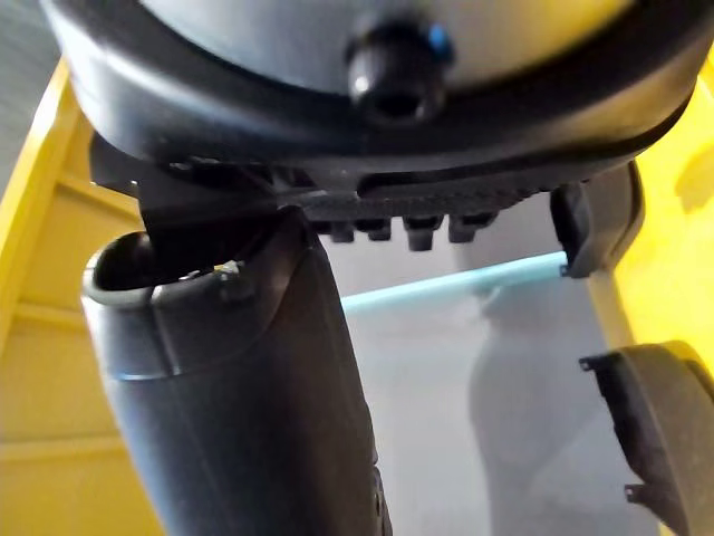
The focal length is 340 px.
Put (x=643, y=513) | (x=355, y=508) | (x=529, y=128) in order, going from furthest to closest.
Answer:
(x=643, y=513)
(x=355, y=508)
(x=529, y=128)

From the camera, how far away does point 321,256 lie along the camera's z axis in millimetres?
75

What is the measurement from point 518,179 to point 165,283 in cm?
6.8

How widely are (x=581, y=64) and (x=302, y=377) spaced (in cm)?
6.8

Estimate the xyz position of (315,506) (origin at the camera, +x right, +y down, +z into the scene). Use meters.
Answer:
(-0.010, 0.047, 0.068)

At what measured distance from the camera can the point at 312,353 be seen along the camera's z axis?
0.068 metres

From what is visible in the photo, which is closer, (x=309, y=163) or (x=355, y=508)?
(x=309, y=163)

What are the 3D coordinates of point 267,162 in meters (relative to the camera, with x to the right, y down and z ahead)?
(-0.016, -0.019, 0.057)

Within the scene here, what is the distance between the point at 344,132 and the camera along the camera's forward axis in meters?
0.051

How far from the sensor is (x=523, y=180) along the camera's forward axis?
0.063 metres

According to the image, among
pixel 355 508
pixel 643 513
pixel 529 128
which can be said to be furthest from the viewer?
pixel 643 513

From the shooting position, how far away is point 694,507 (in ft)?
0.253

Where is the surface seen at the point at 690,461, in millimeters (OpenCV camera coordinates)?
(70, 41, 71)

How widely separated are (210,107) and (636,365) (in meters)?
0.106

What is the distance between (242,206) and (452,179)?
0.040 meters

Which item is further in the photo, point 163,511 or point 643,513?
point 643,513

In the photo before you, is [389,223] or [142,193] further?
[389,223]

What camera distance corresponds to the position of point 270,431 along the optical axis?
6.3cm

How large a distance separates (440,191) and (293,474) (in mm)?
62

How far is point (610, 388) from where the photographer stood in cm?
9.0

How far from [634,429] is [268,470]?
8.6cm

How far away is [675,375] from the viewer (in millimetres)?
78

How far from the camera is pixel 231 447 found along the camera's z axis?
0.203 ft
